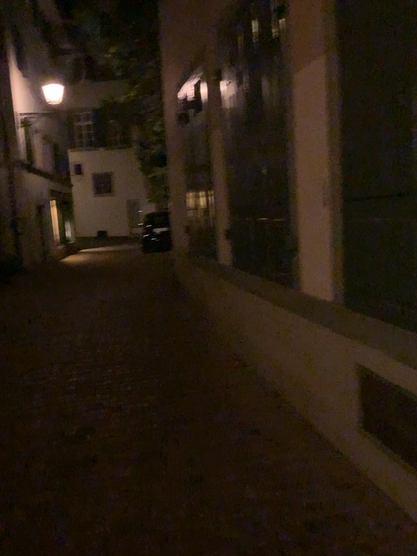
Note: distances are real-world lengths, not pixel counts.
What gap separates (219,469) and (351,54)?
2271 mm

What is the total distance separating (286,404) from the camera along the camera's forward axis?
3301 mm

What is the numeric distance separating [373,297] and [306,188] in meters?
0.89

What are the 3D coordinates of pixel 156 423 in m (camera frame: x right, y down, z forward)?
(-0.35, 1.05, 3.19)

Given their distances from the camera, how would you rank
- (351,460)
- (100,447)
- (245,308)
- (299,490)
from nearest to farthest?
(299,490) → (351,460) → (100,447) → (245,308)

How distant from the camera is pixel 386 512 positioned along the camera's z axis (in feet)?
6.90

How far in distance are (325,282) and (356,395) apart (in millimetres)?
684

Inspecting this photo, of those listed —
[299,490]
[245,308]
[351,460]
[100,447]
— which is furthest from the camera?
[245,308]

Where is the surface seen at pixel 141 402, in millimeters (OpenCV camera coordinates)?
(-514, 1006, 3574)

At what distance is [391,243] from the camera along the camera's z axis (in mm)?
2082

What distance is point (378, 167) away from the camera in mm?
2098

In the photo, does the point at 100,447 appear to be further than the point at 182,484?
Yes

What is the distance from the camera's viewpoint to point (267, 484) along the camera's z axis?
94.2 inches

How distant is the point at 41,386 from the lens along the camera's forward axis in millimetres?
3980

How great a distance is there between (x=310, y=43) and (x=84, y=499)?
2.83m

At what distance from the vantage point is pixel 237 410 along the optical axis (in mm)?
3293

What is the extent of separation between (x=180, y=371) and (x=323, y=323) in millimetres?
1742

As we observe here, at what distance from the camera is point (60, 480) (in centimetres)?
260

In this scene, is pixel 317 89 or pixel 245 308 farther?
pixel 245 308

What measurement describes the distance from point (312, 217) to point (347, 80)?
2.72 ft

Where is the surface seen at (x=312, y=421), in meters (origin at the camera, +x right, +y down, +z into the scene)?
(0.66, 0.94, 2.92)

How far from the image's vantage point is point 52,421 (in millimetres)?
3326

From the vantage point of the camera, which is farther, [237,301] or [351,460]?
[237,301]
